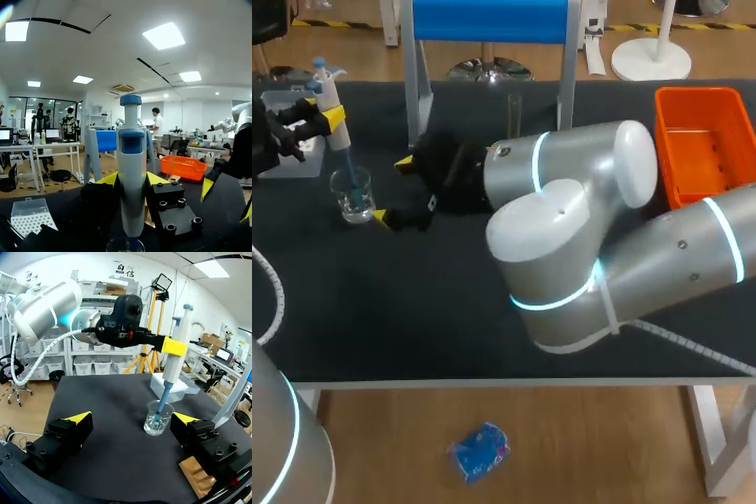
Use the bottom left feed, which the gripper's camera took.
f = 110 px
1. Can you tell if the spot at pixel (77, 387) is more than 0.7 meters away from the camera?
no
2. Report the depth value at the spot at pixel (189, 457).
around 0.182 meters
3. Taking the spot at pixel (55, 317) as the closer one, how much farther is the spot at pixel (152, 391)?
around 0.271 meters
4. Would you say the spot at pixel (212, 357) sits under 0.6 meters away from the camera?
no
